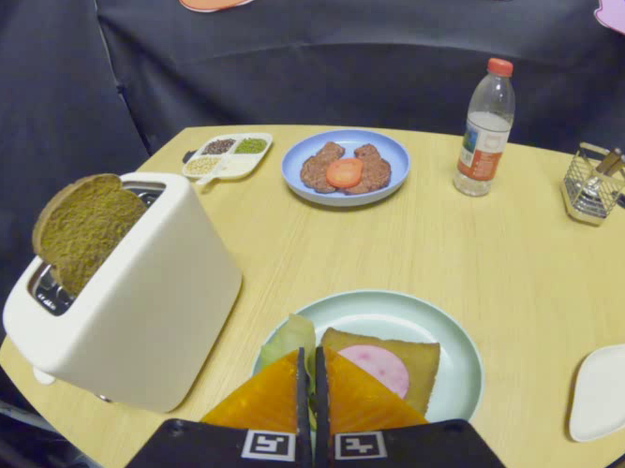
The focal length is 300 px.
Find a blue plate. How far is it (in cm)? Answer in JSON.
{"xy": [350, 138], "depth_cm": 55.7}
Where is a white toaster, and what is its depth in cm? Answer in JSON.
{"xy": [121, 340], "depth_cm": 16.0}
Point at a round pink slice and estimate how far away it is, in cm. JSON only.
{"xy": [371, 358], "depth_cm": 22.9}
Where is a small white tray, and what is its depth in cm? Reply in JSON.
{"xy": [233, 165], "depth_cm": 52.6}
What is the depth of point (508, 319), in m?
0.269
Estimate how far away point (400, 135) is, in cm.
59.4
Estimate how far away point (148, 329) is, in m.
0.189
